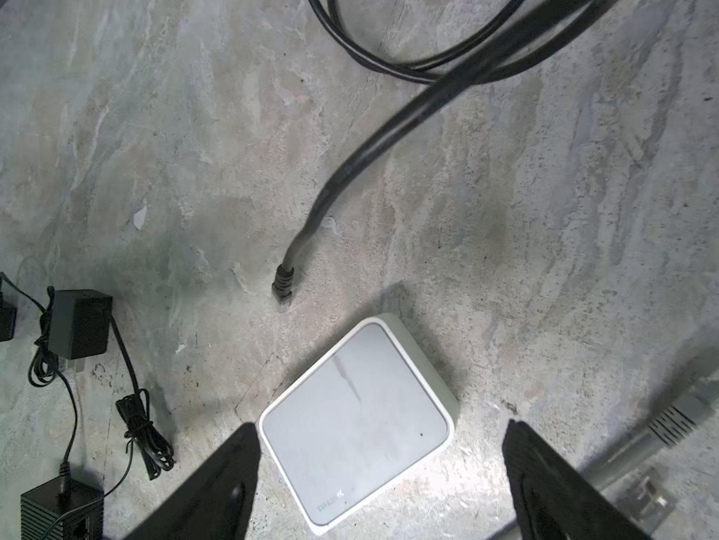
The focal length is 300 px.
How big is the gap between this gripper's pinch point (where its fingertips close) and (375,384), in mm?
67

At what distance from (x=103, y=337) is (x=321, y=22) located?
0.295 metres

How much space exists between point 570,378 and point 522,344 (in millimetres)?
25

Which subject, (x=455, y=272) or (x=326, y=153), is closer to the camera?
(x=455, y=272)

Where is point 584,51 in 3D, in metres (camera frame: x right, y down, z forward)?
(0.109, -0.099, 0.137)

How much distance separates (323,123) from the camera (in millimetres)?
199

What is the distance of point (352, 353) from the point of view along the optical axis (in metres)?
0.166

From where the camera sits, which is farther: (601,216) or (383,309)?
(383,309)

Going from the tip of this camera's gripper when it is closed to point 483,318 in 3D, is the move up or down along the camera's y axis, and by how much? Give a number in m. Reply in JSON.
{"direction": "up", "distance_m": 0.025}

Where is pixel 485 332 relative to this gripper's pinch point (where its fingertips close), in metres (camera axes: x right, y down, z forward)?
(0.060, -0.018, 0.061)

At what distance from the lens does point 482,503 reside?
156mm

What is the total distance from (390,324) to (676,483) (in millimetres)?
138

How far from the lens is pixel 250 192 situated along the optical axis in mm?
223

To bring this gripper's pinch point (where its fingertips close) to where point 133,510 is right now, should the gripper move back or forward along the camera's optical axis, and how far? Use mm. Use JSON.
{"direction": "back", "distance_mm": 29}

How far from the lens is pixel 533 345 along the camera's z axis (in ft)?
0.477

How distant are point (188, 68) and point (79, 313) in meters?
0.208

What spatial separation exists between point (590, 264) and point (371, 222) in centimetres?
11.4

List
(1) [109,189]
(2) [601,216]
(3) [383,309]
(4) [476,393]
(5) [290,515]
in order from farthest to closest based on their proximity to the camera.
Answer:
(1) [109,189], (5) [290,515], (3) [383,309], (4) [476,393], (2) [601,216]

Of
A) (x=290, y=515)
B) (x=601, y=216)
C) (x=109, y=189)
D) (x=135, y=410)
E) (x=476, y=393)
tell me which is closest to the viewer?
(x=601, y=216)

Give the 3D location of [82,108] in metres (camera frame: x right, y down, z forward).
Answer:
(-0.268, -0.147, 0.315)

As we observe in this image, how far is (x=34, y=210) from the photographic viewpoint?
0.348 m

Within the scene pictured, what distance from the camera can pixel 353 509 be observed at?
0.546 feet

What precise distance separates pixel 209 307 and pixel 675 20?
0.306m

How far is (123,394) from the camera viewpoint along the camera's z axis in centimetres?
28.0

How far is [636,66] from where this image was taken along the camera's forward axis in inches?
5.04

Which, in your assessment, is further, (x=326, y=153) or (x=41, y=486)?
(x=41, y=486)

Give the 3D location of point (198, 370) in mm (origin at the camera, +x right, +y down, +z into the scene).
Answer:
(-121, 72, 242)
